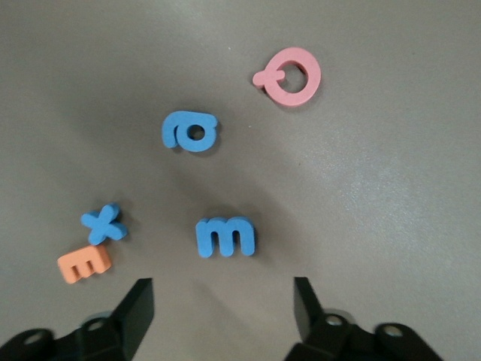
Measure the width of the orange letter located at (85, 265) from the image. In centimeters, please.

2.0cm

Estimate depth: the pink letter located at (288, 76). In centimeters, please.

17.4cm

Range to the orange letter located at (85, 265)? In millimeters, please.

195mm

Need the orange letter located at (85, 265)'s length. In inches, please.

1.3in

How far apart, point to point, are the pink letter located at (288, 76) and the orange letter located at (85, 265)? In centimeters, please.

18.1cm

